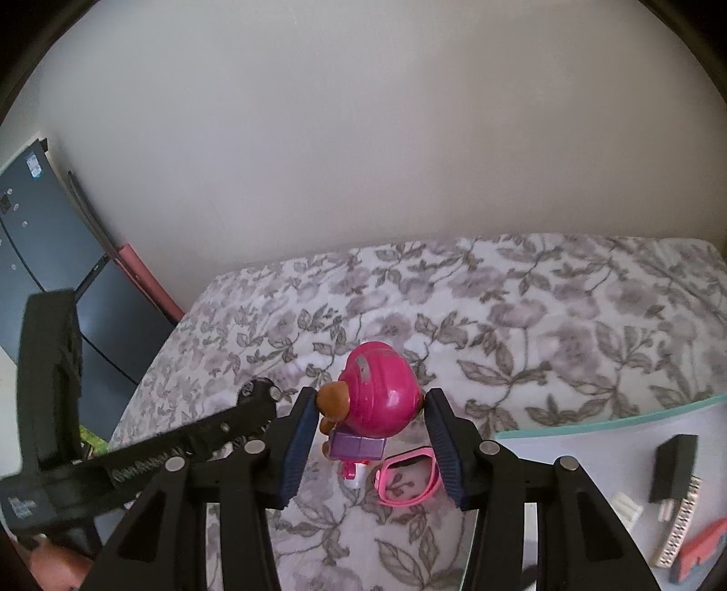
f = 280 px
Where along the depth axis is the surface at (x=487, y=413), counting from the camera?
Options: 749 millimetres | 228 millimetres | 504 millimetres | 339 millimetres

228 millimetres

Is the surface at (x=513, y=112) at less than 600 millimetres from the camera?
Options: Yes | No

Yes

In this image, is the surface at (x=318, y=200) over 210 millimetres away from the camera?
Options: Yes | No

Yes

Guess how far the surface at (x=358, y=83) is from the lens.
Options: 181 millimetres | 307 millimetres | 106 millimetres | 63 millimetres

307 millimetres

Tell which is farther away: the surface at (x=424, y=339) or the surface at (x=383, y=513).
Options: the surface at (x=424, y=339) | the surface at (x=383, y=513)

the surface at (x=424, y=339)

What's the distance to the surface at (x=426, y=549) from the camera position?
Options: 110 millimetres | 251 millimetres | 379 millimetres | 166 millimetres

166 millimetres

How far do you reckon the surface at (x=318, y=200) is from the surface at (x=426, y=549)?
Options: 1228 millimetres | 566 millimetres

566 millimetres

